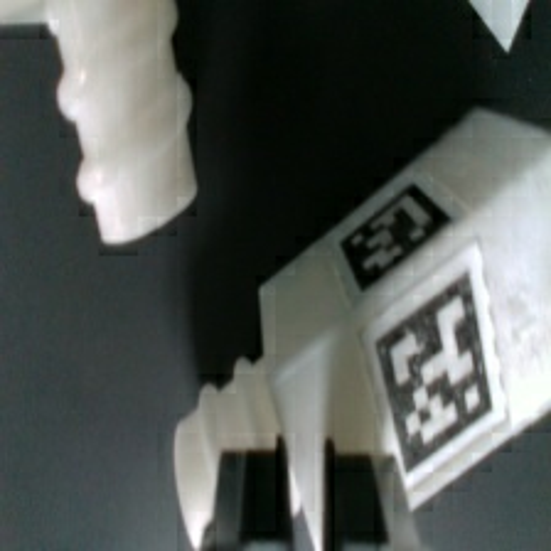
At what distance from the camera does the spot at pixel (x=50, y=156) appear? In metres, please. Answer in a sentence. Along the camera's viewing axis, the spot at pixel (x=50, y=156) is 0.097 m out.
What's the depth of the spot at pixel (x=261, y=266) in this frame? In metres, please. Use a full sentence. The distance between the camera and the spot at pixel (x=261, y=266) comes out to 0.107 m.
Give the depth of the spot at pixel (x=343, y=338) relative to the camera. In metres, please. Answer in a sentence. The distance between the lens and the spot at pixel (x=343, y=338) is 0.073 m.
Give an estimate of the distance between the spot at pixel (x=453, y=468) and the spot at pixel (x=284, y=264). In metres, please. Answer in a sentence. The segment joining the spot at pixel (x=453, y=468) and the spot at pixel (x=284, y=264) has a length of 0.050 m.
